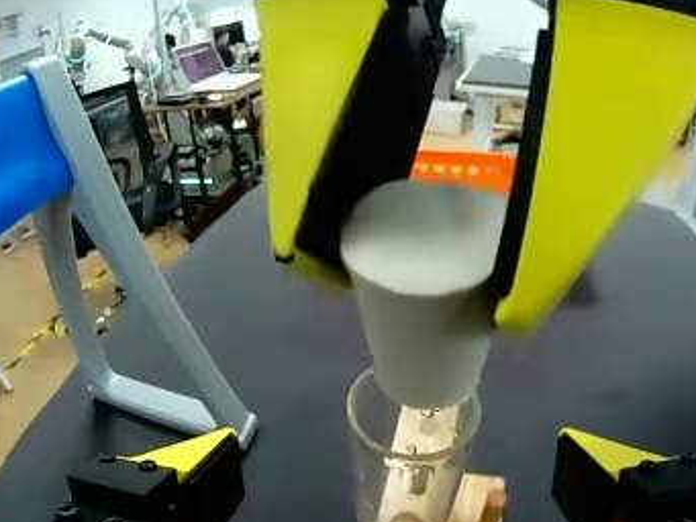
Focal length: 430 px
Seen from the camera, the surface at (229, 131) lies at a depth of 99.3 in.
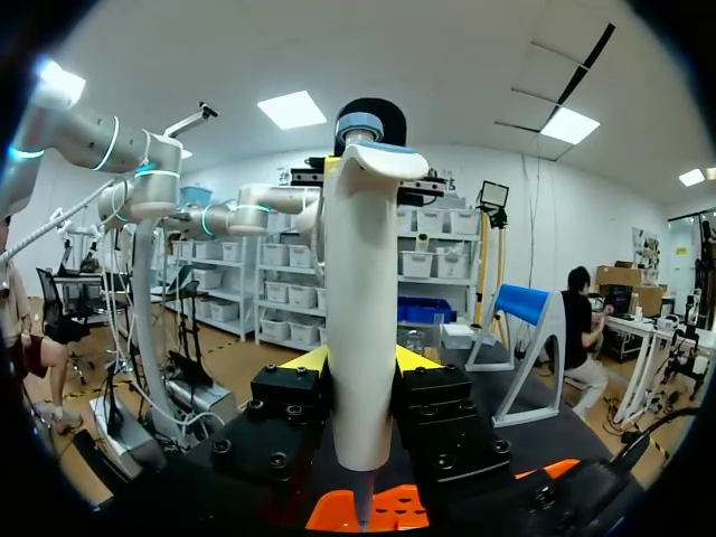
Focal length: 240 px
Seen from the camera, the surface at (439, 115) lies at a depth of 80.4 in.
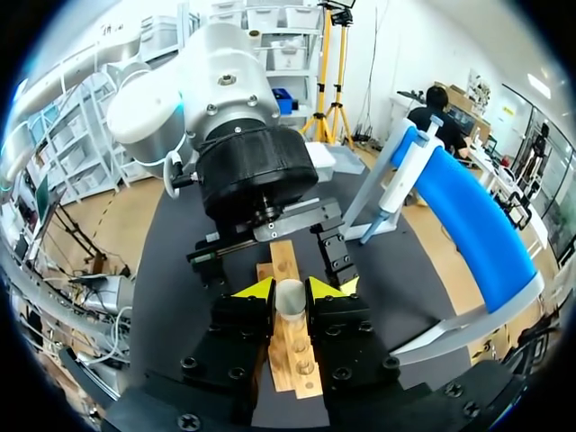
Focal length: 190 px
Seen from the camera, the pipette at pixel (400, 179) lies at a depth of 8.3 in.
